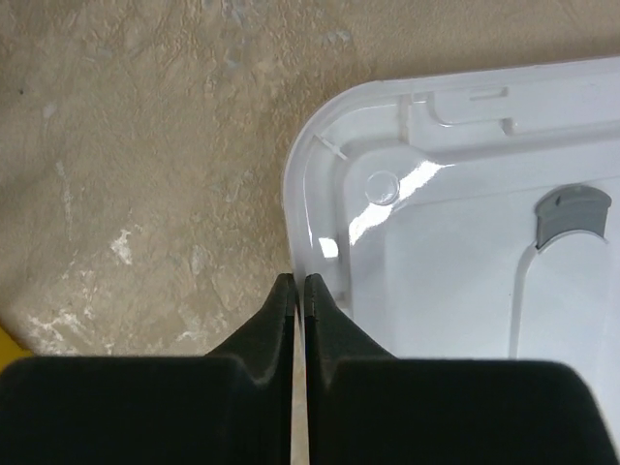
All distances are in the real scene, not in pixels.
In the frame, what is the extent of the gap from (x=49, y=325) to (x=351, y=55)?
0.493 feet

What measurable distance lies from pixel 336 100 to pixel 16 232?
122mm

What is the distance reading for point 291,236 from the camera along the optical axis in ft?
0.508

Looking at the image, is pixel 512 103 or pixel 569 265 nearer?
pixel 512 103

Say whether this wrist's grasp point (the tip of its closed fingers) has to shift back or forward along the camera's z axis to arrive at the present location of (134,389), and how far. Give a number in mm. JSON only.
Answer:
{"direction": "back", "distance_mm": 117}

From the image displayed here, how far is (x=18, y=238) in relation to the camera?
0.484 feet

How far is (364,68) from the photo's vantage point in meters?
0.141

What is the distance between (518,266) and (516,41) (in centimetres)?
8.4

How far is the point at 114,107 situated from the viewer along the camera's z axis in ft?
0.450

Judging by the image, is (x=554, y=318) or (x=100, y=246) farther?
(x=554, y=318)

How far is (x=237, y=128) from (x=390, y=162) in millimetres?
54

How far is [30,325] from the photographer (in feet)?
0.520

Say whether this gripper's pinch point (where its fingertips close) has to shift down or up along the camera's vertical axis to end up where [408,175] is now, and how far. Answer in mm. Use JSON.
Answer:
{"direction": "up", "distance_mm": 38}

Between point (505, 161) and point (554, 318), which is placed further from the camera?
point (554, 318)

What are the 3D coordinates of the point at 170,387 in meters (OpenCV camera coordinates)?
(-0.011, 0.012, 0.033)

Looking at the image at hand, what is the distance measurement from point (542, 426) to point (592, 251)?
167 millimetres

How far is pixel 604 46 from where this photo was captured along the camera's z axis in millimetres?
147

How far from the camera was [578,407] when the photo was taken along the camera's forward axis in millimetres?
32

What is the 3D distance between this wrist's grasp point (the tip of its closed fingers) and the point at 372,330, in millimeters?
41

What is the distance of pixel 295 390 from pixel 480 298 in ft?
0.350

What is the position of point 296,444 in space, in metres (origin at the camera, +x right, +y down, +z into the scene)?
(-0.003, 0.050, 0.098)

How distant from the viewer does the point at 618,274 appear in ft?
0.567

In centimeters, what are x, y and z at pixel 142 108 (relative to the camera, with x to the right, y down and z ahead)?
(-5.6, -4.1, 13.8)

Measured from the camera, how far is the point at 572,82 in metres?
0.145

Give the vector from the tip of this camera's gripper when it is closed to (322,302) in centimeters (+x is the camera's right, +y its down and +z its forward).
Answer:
(0.6, 0.1, -3.7)
